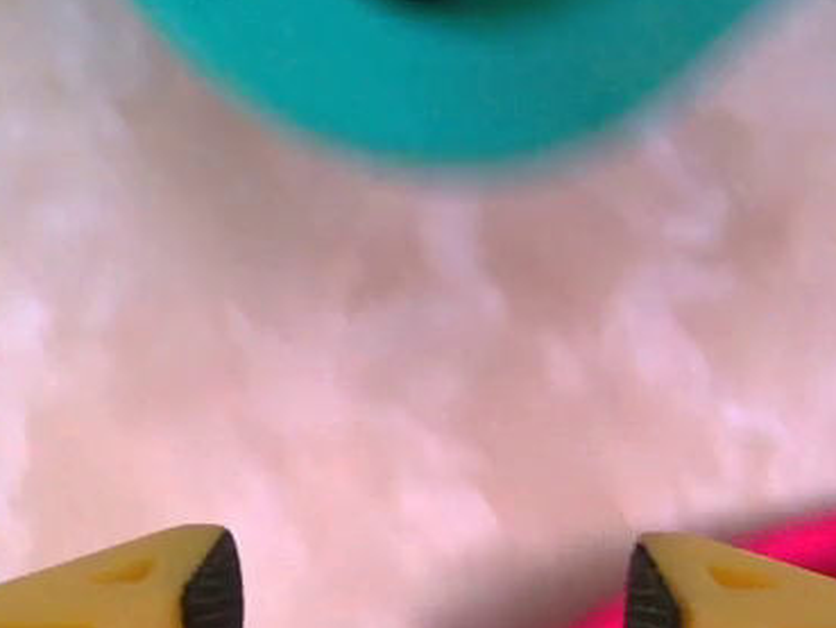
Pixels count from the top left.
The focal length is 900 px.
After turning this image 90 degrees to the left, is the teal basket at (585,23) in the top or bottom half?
Top.
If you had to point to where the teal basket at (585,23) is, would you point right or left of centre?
Right.
